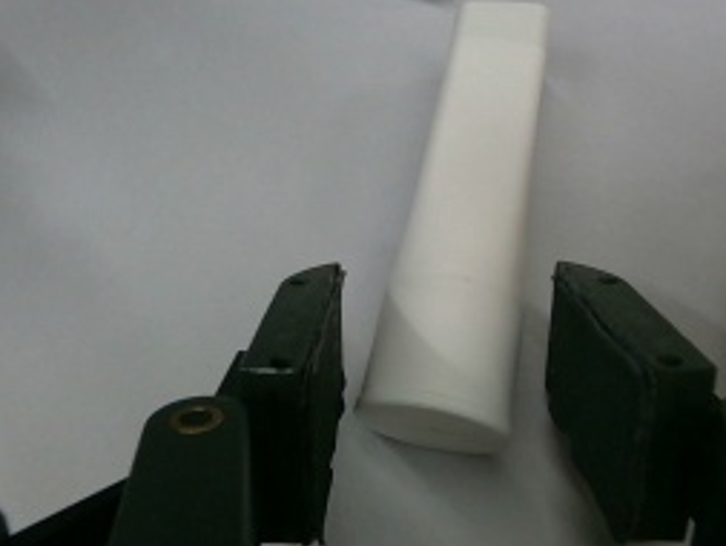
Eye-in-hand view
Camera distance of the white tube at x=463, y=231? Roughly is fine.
10cm.
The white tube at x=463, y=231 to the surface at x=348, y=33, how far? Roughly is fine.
8cm.
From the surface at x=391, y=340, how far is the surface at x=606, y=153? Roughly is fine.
7cm.
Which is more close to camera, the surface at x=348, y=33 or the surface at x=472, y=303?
The surface at x=472, y=303.
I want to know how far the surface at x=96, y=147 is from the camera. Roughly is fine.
16cm.
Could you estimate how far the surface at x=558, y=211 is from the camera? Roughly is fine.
13cm.
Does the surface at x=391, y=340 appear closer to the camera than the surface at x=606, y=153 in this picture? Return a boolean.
True
